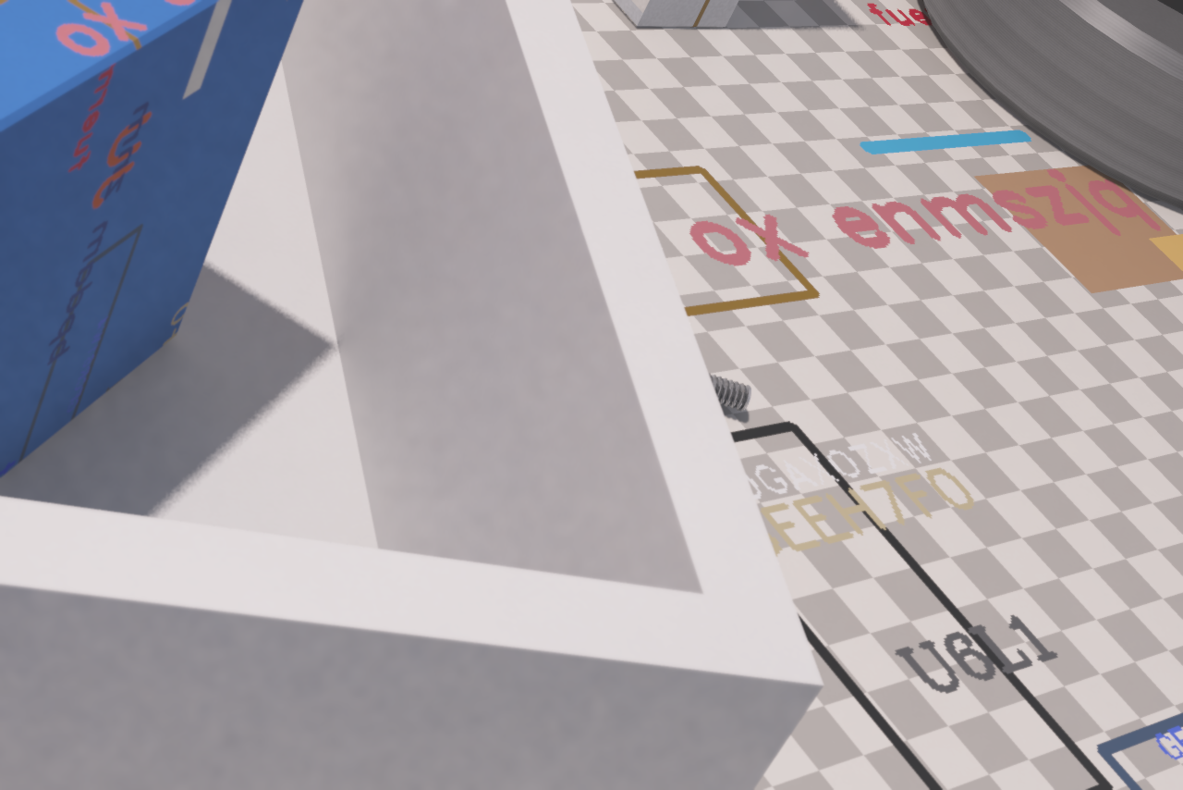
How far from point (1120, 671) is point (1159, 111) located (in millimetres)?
180

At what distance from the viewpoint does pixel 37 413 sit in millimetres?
318

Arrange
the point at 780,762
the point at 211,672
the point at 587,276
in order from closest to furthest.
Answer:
the point at 211,672, the point at 587,276, the point at 780,762

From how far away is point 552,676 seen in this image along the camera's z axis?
23.2 centimetres

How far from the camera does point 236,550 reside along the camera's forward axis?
22.2cm

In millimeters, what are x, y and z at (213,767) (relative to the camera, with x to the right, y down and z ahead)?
(-38, 37, 230)

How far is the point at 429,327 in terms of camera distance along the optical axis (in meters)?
0.34

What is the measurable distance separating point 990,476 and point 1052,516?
0.01 m

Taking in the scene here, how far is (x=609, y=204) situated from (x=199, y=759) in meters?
0.10

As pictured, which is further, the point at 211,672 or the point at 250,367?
the point at 250,367

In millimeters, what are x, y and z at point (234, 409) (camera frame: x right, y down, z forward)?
(-55, 2, 352)

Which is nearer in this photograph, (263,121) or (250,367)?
(250,367)

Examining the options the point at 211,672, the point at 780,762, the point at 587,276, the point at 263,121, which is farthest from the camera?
the point at 263,121

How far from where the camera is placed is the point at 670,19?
1.678ft

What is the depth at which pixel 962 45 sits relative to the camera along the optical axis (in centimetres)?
55.6

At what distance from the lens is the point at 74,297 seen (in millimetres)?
305

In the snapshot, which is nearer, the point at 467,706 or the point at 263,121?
the point at 467,706

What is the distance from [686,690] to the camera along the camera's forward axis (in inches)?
9.36

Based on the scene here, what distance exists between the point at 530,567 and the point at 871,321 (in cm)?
18.0

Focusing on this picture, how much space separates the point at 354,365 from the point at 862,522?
0.10 meters

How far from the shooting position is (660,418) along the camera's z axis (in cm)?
26.6

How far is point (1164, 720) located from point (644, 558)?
165mm

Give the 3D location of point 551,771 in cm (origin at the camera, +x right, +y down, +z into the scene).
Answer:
(-0.4, 4.0, 24.2)
